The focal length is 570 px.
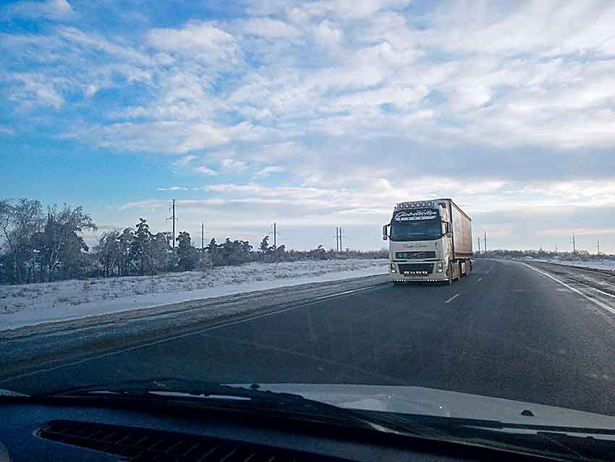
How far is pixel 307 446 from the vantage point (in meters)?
3.29

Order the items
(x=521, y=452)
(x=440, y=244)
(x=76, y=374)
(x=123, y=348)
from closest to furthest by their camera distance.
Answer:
(x=521, y=452) → (x=76, y=374) → (x=123, y=348) → (x=440, y=244)

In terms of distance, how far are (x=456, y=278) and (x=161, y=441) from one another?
28.3 metres

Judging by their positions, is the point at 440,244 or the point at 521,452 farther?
the point at 440,244

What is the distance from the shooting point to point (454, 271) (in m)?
29.5

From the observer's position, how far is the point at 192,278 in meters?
44.5

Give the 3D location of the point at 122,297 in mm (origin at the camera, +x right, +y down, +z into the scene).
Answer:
(-8291, 3001, 25531)

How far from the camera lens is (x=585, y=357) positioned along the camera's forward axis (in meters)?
8.95

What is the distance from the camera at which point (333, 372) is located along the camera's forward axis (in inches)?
313

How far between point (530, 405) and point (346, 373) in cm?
389

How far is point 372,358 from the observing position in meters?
9.06

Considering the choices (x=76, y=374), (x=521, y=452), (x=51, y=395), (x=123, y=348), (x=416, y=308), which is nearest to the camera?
(x=521, y=452)

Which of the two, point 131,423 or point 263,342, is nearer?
point 131,423

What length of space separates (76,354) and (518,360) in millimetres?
7361

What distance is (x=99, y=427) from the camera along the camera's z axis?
3.80 m

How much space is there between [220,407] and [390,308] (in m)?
13.5

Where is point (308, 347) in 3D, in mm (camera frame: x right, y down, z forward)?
(19, 2086, 10164)

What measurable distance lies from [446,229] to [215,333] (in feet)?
59.1

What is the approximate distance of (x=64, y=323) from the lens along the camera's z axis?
1511cm

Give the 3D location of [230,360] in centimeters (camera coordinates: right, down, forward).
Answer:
(-122, 205, 899)

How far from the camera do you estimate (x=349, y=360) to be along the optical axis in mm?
8891

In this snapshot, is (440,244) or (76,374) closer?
(76,374)

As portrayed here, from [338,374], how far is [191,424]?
431cm
